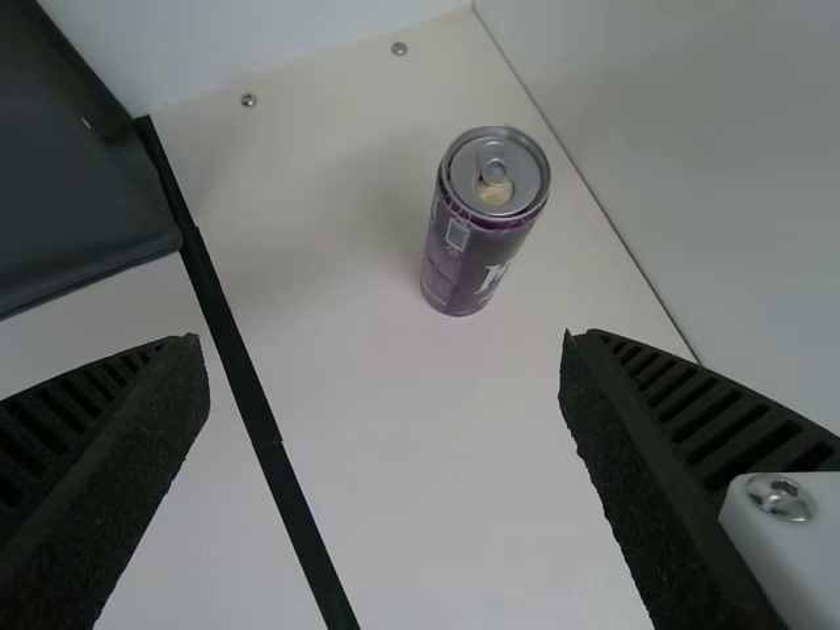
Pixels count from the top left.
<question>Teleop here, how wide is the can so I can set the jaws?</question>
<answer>55 millimeters</answer>
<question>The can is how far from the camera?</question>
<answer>252 millimeters</answer>
